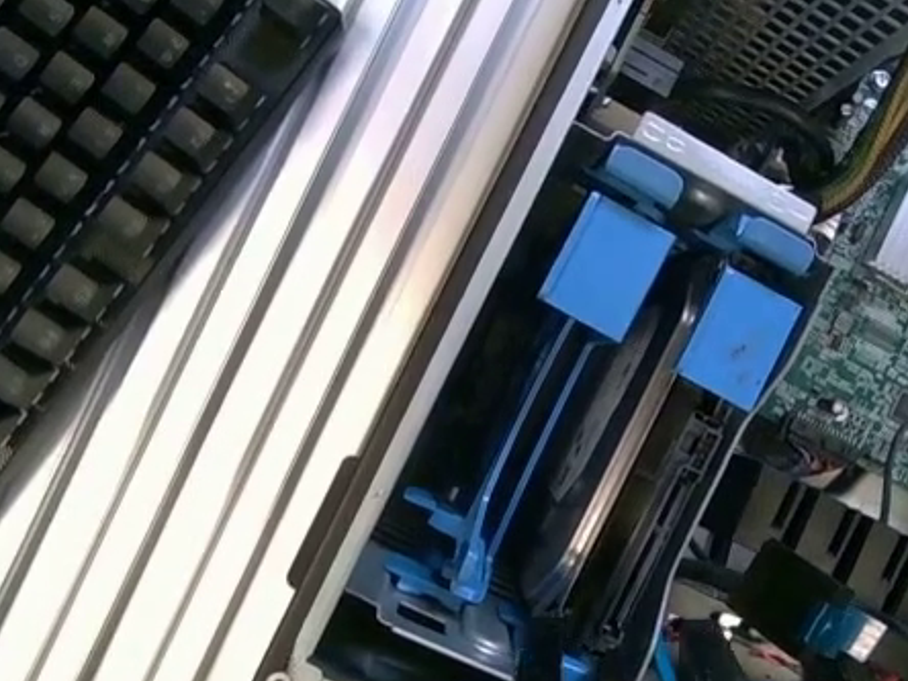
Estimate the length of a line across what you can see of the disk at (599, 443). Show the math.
Actual span ≈ 8.7 cm
Edge pixels: (525, 598), (676, 282)
Span in the image = √((676 − 525)² + (598 − 282)²) = 350 px
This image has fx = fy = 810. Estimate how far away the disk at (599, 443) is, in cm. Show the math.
Distance = focal length × actual span ÷ span in the image = 810 × 8.7 ÷ 350 = 20.1 cm
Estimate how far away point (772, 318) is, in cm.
18.0
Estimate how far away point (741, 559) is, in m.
0.249
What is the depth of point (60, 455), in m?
0.315
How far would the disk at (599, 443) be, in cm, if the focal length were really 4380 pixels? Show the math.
Distance = focal length × actual span ÷ span in the image = 4380 × 8.7 ÷ 350 = 108.9 cm
